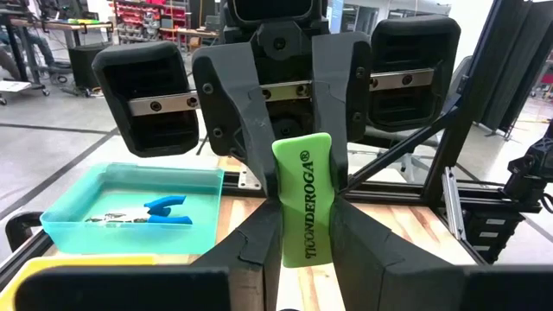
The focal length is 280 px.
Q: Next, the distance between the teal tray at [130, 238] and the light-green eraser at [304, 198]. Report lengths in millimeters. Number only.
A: 459
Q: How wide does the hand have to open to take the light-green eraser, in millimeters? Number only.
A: 20
